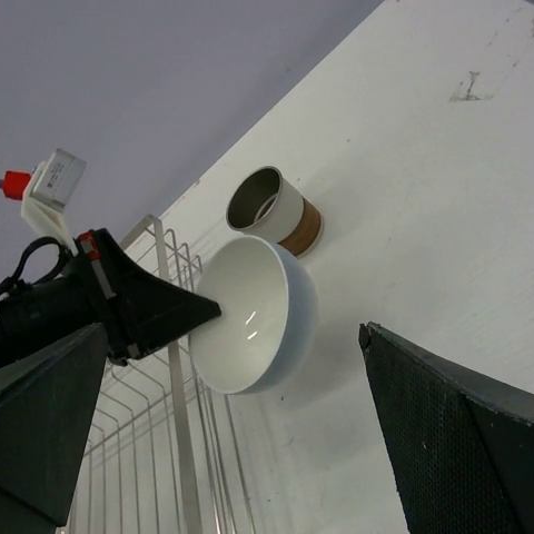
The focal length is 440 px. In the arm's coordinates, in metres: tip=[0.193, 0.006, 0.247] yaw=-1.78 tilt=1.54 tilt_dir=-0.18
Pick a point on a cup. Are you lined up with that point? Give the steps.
Cup: at (298, 228)
Going straight down, the gripper lands at: (483, 459)
Error right in the image ≈ -0.092 m
Error up in the image ≈ 0.238 m
Image right, in the arm's axes = (cos(yaw), sin(yaw)) = (cos(-1.78), sin(-1.78)) = (-0.208, -0.978)
Image up, in the arm's axes = (-sin(yaw), cos(yaw)) = (0.978, -0.208)
Move = error right * image right + error up * image up = -0.092 * (-0.208, -0.978) + 0.238 * (0.978, -0.208) = (0.252, 0.040) m
New position = tip + move = (0.193, 0.006) + (0.252, 0.040) = (0.445, 0.046) m
Length of the move = sqrt(0.252^2 + 0.040^2) = 0.255 m
Lined up (within 0.02 m)? 0.255 >= 0.02, so no
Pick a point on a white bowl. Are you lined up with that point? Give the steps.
White bowl: at (244, 350)
Going straight down, the gripper lands at: (483, 459)
Error right in the image ≈ -0.122 m
Error up in the image ≈ 0.087 m
Image right, in the arm's axes = (cos(yaw), sin(yaw)) = (cos(-1.78), sin(-1.78)) = (-0.208, -0.978)
Image up, in the arm's axes = (-sin(yaw), cos(yaw)) = (0.978, -0.208)
Move = error right * image right + error up * image up = -0.122 * (-0.208, -0.978) + 0.087 * (0.978, -0.208) = (0.110, 0.101) m
New position = tip + move = (0.193, 0.006) + (0.110, 0.101) = (0.303, 0.107) m
Length of the move = sqrt(0.110^2 + 0.101^2) = 0.149 m
Lined up (within 0.02 m)? 0.149 >= 0.02, so no
